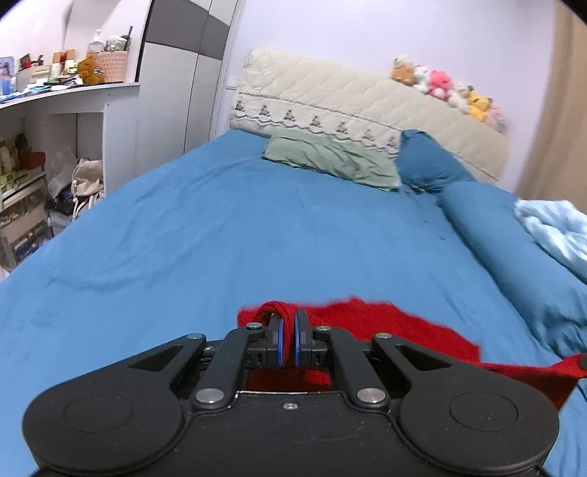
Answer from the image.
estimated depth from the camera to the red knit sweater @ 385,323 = 462 millimetres
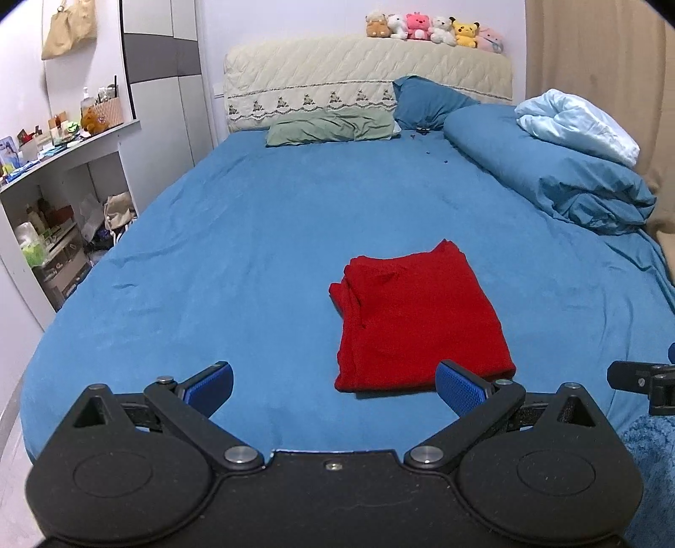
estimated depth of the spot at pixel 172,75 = 1171 millimetres
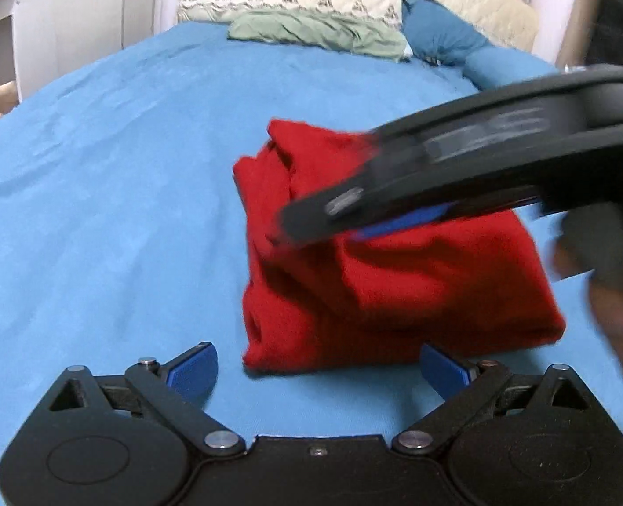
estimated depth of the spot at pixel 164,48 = 637 millimetres
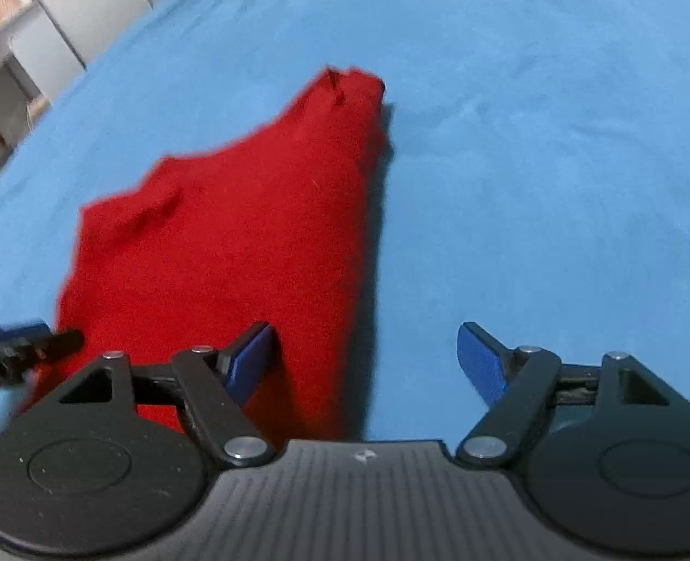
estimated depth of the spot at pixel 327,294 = 166 millimetres
